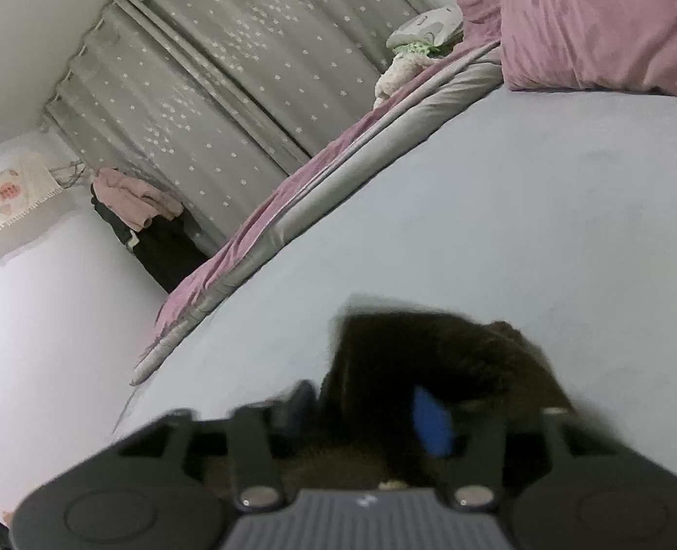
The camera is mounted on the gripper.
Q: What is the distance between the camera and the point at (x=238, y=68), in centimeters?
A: I'd estimate 196.8 centimeters.
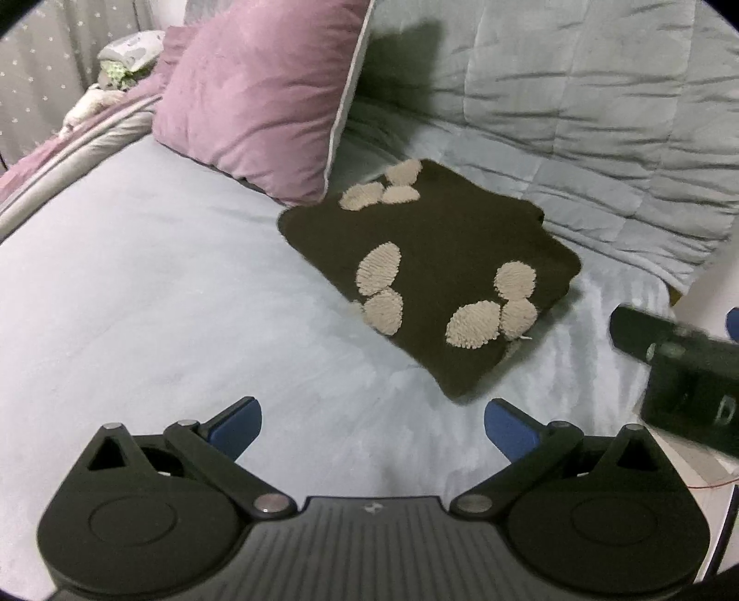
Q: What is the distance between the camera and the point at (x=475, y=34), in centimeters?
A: I'd estimate 33.1 centimeters.
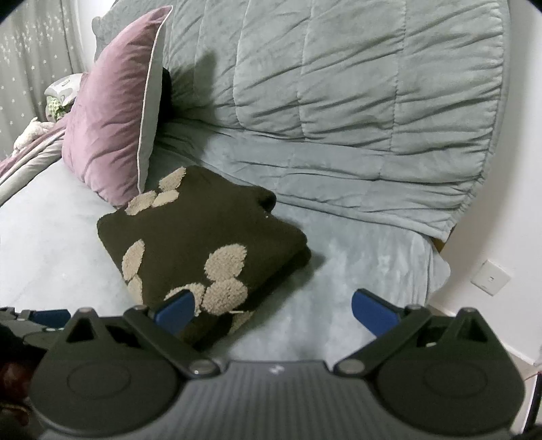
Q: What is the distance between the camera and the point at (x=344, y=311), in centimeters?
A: I'd estimate 25.9 centimeters.
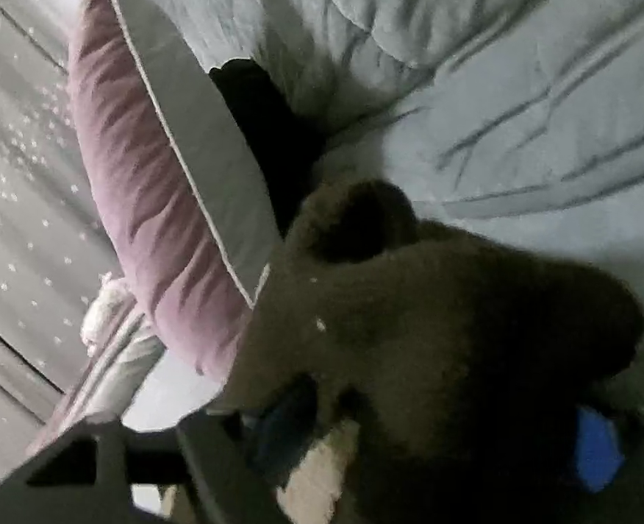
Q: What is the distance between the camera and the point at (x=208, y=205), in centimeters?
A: I'd estimate 41.4 centimeters.
